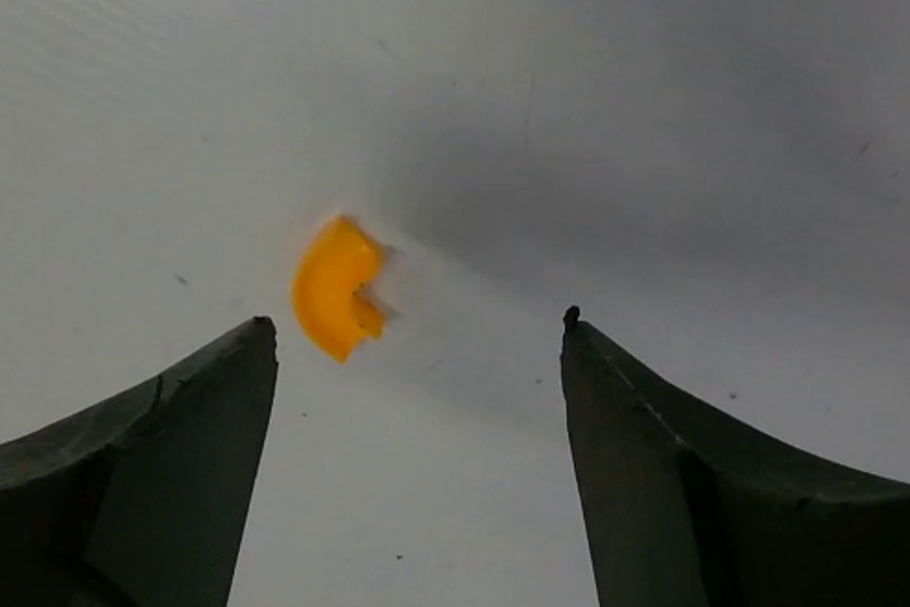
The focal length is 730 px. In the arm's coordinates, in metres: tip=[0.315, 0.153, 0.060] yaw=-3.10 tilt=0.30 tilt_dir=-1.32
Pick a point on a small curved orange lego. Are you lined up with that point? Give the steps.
Small curved orange lego: at (338, 316)
Going straight down, the gripper lands at: (433, 218)
Offset right in the picture: about -0.026 m
Offset up in the picture: about -0.030 m
Picture right, in the arm's axes = (cos(yaw), sin(yaw)) = (cos(-3.10), sin(-3.10)) = (-0.999, -0.042)
Picture up, in the arm's axes = (-sin(yaw), cos(yaw)) = (0.042, -0.999)
Move = offset right * picture right + offset up * picture up = -0.026 * (-0.999, -0.042) + (-0.030) * (0.042, -0.999) = (0.025, 0.031) m
Goal = tip + move = (0.315, 0.153) + (0.025, 0.031) = (0.340, 0.184) m
Distance to move = sqrt(0.025^2 + 0.031^2) = 0.040 m
Lined up (within 0.02 m)? 0.040 >= 0.02, so no
